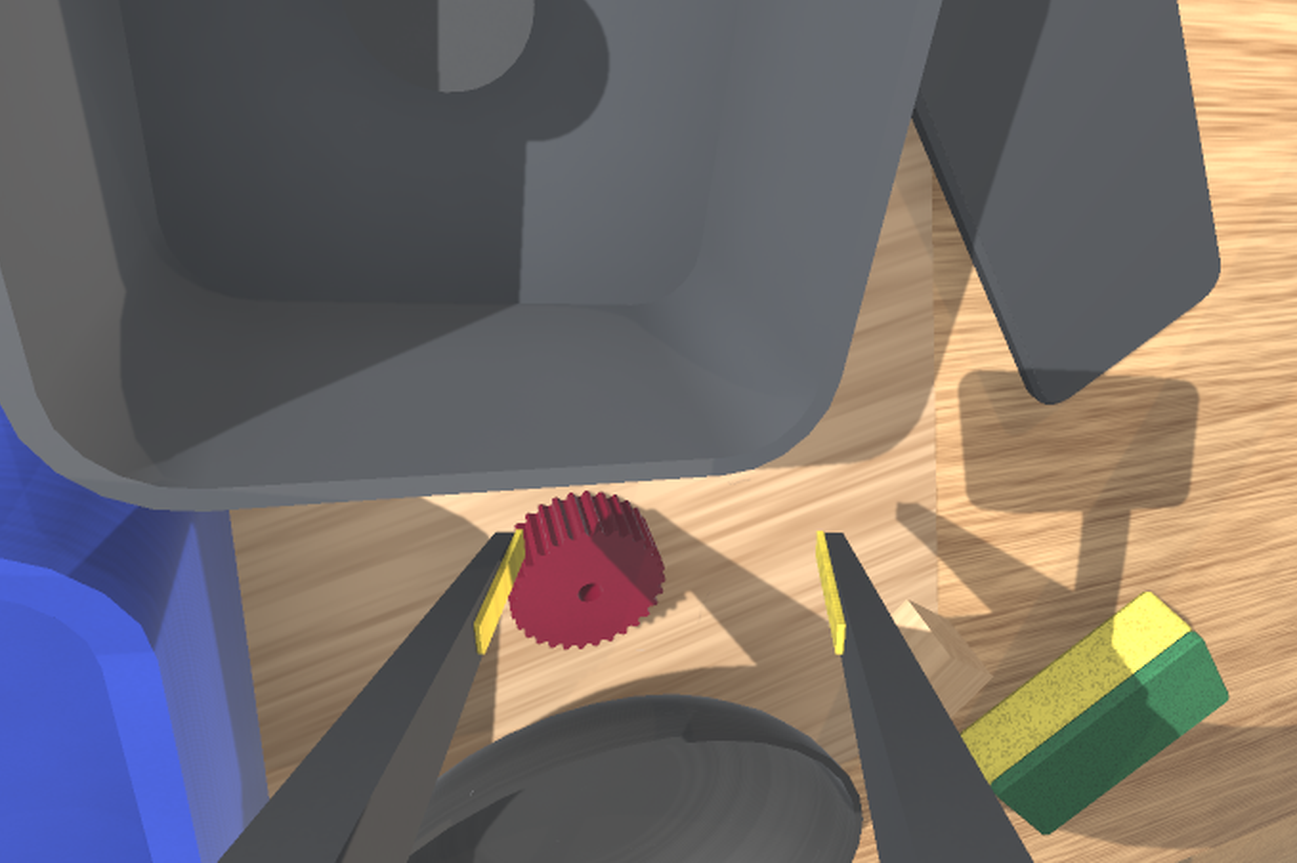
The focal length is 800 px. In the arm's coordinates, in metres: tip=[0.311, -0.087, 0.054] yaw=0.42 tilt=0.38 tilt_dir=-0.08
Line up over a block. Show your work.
Block: at (942, 655)
Going straight down, the gripper lands at: (613, 414)
Gap right in the image ≈ 0.106 m
Gap up in the image ≈ -0.109 m
Image right, in the arm's axes = (cos(yaw), sin(yaw)) = (cos(0.42), sin(0.42)) = (0.913, 0.408)
Image up, in the arm's axes = (-sin(yaw), cos(yaw)) = (-0.408, 0.913)
Move = gap right · image right + gap up · image up = 0.106 · (0.913, 0.408) + (-0.109) · (-0.408, 0.913) = (0.141, -0.056) m
New position = tip + move = (0.311, -0.087) + (0.141, -0.056) = (0.452, -0.143) m
Distance to move = √(0.141² + (-0.056)²) = 0.152 m
Lined up already (within 0.02 m)? 0.152 ≥ 0.02, so no
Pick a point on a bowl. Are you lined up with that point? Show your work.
Bowl: at (644, 791)
Going straight down, the gripper lands at: (613, 414)
Gap right in the image ≈ -0.001 m
Gap up in the image ≈ -0.168 m
Image right, in the arm's axes = (cos(yaw), sin(yaw)) = (cos(0.42), sin(0.42)) = (0.913, 0.408)
Image up, in the arm's axes = (-sin(yaw), cos(yaw)) = (-0.408, 0.913)
Move = gap right · image right + gap up · image up = -0.001 · (0.913, 0.408) + (-0.168) · (-0.408, 0.913) = (0.068, -0.154) m
New position = tip + move = (0.311, -0.087) + (0.068, -0.154) = (0.379, -0.241) m
Distance to move = √(0.068² + (-0.154)²) = 0.168 m
Lined up (within 0.02 m)? 0.168 ≥ 0.02, so no
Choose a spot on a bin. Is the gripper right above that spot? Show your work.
Bin: at (405, 237)
Going straight down, the gripper lands at: (613, 414)
Gap right in the image ≈ -0.043 m
Gap up in the image ≈ 0.056 m
Image right, in the arm's axes = (cos(yaw), sin(yaw)) = (cos(0.42), sin(0.42)) = (0.913, 0.408)
Image up, in the arm's axes = (-sin(yaw), cos(yaw)) = (-0.408, 0.913)
Move = gap right · image right + gap up · image up = -0.043 · (0.913, 0.408) + 0.056 · (-0.408, 0.913) = (-0.062, 0.034) m
New position = tip + move = (0.311, -0.087) + (-0.062, 0.034) = (0.249, -0.053) m
Distance to move = √((-0.062)² + 0.034²) = 0.071 m
Lined up (within 0.02 m)? 0.071 ≥ 0.02, so no
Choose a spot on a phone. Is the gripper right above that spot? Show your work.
Phone: at (1070, 151)
Going straight down, the gripper lands at: (613, 414)
Gap right in the image ≈ 0.128 m
Gap up in the image ≈ 0.062 m
Image right, in the arm's axes = (cos(yaw), sin(yaw)) = (cos(0.42), sin(0.42)) = (0.913, 0.408)
Image up, in the arm's axes = (-sin(yaw), cos(yaw)) = (-0.408, 0.913)
Move = gap right · image right + gap up · image up = 0.128 · (0.913, 0.408) + 0.062 · (-0.408, 0.913) = (0.092, 0.109) m
New position = tip + move = (0.311, -0.087) + (0.092, 0.109) = (0.403, 0.022) m
Distance to move = √(0.092² + 0.109²) = 0.143 m
Lined up (within 0.02 m)? 0.143 ≥ 0.02, so no
